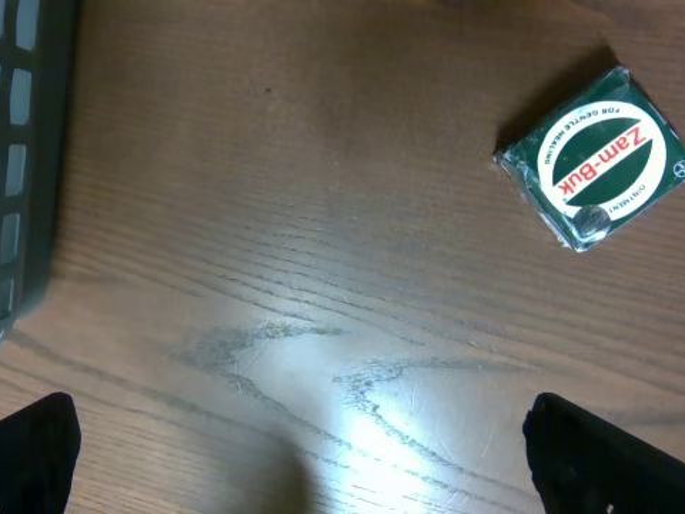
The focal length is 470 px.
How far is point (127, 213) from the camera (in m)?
0.29
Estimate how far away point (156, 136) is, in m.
0.28
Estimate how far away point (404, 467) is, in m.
0.29
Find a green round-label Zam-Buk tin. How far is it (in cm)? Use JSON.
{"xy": [602, 159], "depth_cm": 21.5}
